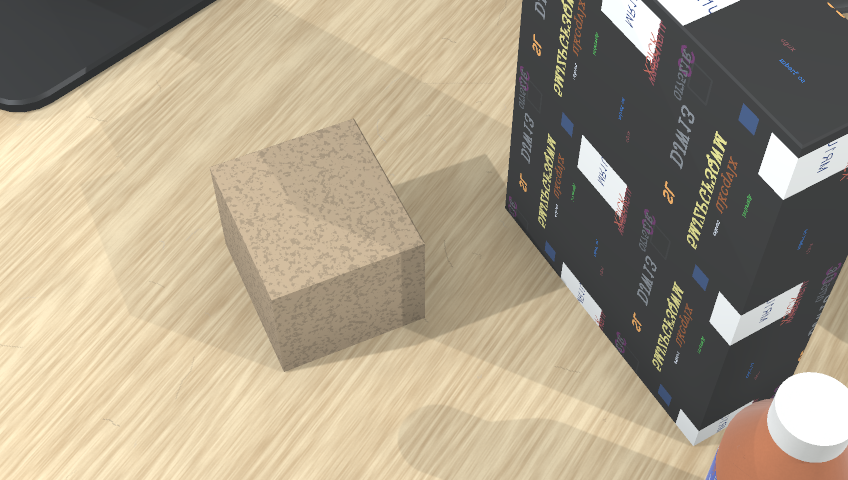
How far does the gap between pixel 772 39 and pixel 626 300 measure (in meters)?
0.173

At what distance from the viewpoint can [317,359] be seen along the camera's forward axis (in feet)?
2.041

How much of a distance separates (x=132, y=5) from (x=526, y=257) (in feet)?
0.936

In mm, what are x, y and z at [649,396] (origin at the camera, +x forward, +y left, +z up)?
(610, -107, -75)

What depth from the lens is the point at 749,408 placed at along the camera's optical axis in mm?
498

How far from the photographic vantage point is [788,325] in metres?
0.542

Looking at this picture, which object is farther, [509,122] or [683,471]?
[509,122]

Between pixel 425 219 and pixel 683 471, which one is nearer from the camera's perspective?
pixel 683 471

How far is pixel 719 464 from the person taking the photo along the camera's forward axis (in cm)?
49.5

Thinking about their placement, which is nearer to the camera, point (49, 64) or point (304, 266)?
point (304, 266)

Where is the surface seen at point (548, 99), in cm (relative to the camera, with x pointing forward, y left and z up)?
(57.6, -5.6, 6.3)

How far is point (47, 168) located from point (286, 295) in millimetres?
200

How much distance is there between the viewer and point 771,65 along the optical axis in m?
0.445

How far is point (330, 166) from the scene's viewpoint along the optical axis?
0.611 metres

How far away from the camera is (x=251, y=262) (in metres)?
0.588

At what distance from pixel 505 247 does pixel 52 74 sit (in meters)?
0.276

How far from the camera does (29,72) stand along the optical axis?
2.370 ft

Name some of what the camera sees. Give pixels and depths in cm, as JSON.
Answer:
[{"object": "box", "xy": [321, 243], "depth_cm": 58.4}]
